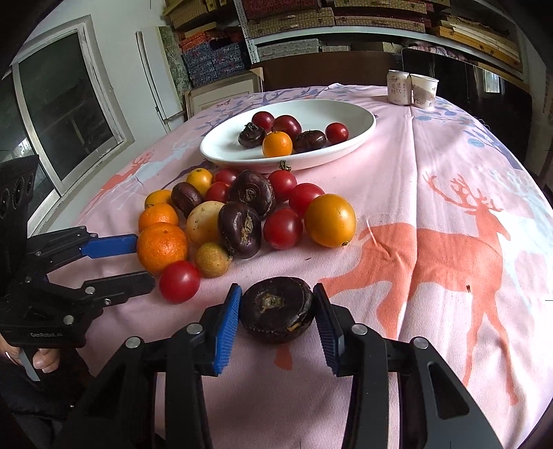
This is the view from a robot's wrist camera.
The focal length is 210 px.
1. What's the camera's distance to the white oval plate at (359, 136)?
198 mm.
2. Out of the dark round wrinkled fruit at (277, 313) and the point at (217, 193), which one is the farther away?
The point at (217, 193).
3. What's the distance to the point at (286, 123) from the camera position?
252 mm.
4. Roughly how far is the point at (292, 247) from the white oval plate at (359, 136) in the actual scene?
142 mm.
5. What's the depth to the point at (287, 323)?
98 mm.
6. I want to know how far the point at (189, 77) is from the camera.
1282 mm.
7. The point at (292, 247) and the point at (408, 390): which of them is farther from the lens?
The point at (292, 247).
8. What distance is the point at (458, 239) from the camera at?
127 mm.
